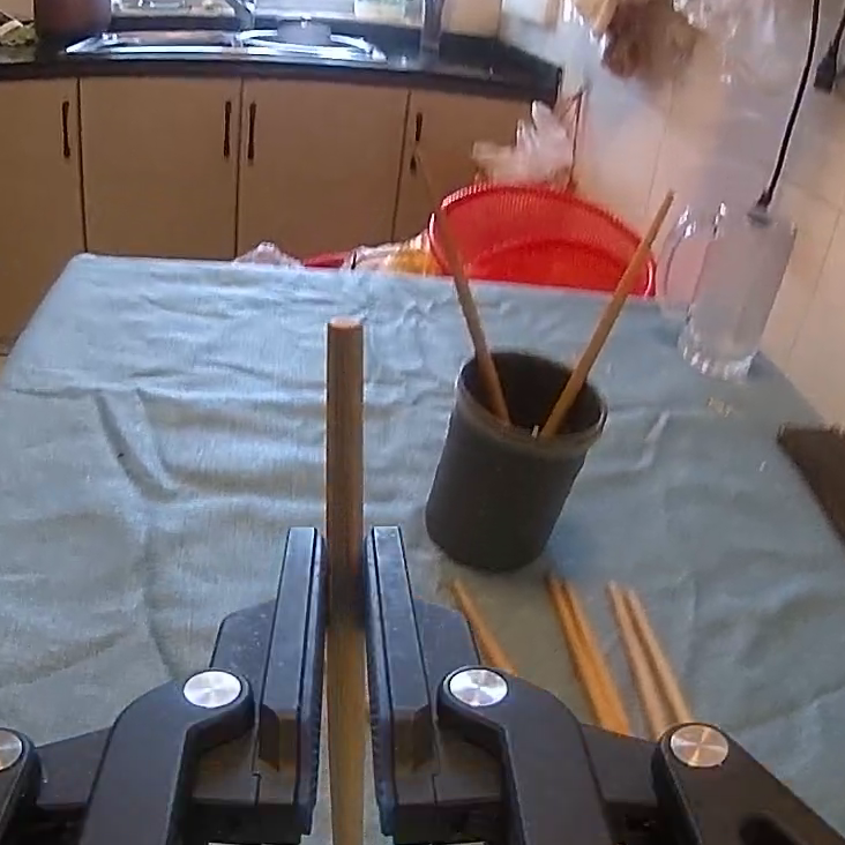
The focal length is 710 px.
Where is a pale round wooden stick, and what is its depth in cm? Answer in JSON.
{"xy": [341, 421], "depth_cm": 11.0}
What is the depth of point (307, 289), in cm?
64.7
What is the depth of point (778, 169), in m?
0.734
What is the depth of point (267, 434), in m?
0.464
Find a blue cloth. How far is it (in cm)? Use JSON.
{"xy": [117, 500], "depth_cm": 39.4}
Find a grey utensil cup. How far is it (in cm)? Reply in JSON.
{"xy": [501, 484], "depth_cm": 34.9}
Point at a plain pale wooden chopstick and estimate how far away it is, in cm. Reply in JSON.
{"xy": [566, 401], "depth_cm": 36.8}
